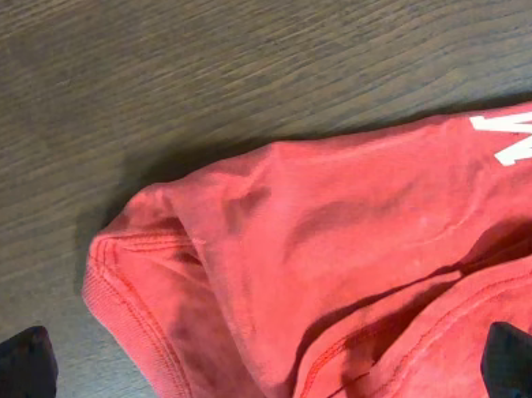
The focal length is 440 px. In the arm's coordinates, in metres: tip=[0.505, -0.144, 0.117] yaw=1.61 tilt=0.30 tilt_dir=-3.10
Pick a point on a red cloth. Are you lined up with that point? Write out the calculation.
Red cloth: pixel (306, 274)
Where the gripper would land: (270, 233)
Offset right in the image ≈ 0.017 m
Offset up in the image ≈ -0.021 m
Image right, in the arm's axes = (cos(yaw), sin(yaw)) = (cos(1.61), sin(1.61)) = (-0.039, 0.999)
Image up, in the arm's axes = (-sin(yaw), cos(yaw)) = (-0.999, -0.039)
Move = offset right × image right + offset up × image up = 0.017 × (-0.039, 0.999) + (-0.021) × (-0.999, -0.039) = (0.020, 0.018) m
Target = tip + move = (0.505, -0.144) + (0.020, 0.018) = (0.525, -0.126) m
Distance to move = √(0.020² + 0.018²) = 0.027 m
Lined up (within 0.02 m)? 0.027 ≥ 0.02, so no
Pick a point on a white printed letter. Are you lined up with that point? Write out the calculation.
White printed letter: pixel (512, 123)
Where the gripper would land: (270, 233)
Offset right in the image ≈ 0.109 m
Offset up in the image ≈ 0.050 m
Image right, in the arm's axes = (cos(yaw), sin(yaw)) = (cos(1.61), sin(1.61)) = (-0.039, 0.999)
Image up, in the arm's axes = (-sin(yaw), cos(yaw)) = (-0.999, -0.039)
Move = offset right × image right + offset up × image up = 0.109 × (-0.039, 0.999) + 0.050 × (-0.999, -0.039) = (-0.054, 0.107) m
Target = tip + move = (0.505, -0.144) + (-0.054, 0.107) = (0.451, -0.037) m
Distance to move = √((-0.054)² + 0.107²) = 0.120 m
Lined up (within 0.02 m)? 0.120 ≥ 0.02, so no
